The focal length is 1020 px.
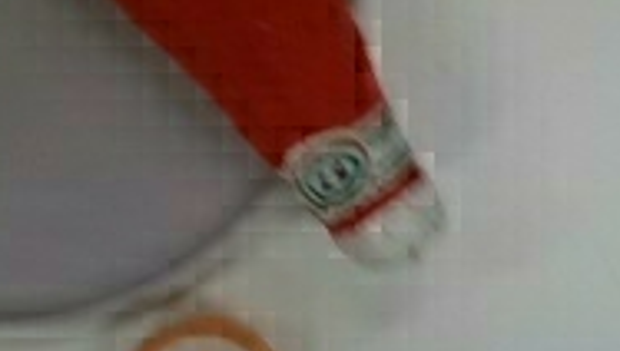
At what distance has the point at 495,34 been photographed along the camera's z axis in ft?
1.11

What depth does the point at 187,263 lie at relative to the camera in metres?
0.31

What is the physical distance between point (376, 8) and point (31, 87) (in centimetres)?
11.4

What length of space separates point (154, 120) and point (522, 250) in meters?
0.12

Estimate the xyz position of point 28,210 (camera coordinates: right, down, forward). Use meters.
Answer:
(-0.087, 0.011, 0.313)

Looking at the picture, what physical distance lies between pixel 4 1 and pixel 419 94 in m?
0.13

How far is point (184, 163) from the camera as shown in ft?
1.04

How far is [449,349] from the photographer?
31.6 cm

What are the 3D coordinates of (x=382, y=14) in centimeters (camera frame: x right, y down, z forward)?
(2.3, -5.2, 33.9)

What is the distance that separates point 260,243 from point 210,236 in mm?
17

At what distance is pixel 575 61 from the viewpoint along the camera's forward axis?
33.9cm

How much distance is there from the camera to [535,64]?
0.34 metres

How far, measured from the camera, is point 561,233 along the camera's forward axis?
0.33m

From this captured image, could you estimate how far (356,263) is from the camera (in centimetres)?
32.2

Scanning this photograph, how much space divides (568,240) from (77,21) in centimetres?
16.8

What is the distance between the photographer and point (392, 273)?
32.1 centimetres

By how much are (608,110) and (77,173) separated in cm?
17.0

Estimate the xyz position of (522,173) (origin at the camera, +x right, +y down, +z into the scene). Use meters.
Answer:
(0.067, 0.000, 0.330)
